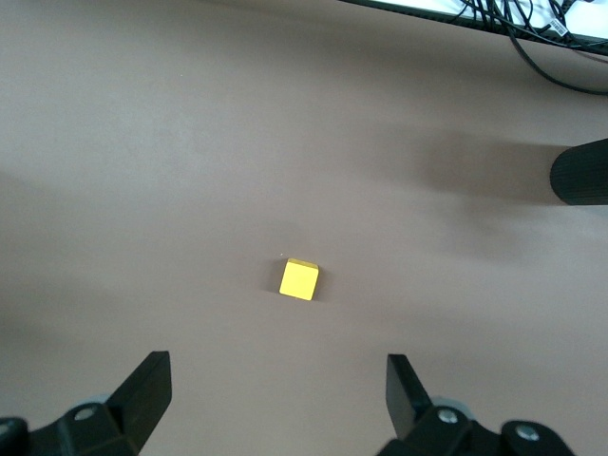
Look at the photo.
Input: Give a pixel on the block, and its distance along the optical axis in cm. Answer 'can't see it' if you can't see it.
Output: (299, 280), 54.7 cm
